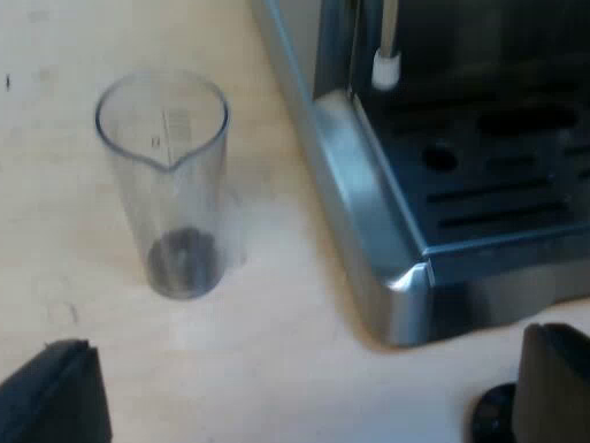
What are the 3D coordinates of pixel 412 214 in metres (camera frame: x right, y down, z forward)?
(0.054, -0.003, 0.321)

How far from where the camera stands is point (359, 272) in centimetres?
32.5

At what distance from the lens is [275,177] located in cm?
40.4

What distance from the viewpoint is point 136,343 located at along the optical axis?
0.335 m

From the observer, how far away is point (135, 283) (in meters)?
0.356

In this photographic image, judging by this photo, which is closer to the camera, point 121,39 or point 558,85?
point 558,85

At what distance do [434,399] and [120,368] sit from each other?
0.485 ft

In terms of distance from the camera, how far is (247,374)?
1.079 ft

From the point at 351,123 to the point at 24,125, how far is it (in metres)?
0.198

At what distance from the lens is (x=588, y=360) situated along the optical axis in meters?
0.099

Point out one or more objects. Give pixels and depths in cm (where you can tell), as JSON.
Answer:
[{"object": "steam wand", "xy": [387, 68], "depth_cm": 33.2}, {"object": "espresso machine", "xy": [372, 200], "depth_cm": 32.7}, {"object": "clear measuring glass", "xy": [162, 183]}]

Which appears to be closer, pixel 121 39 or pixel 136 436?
pixel 136 436

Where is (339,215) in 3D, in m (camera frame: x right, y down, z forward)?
(0.022, -0.003, 0.341)

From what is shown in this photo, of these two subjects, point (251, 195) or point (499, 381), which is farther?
point (251, 195)

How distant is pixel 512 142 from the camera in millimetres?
356

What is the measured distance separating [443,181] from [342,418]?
12.1 cm

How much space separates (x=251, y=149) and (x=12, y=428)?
338 mm

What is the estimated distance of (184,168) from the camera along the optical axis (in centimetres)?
26.3
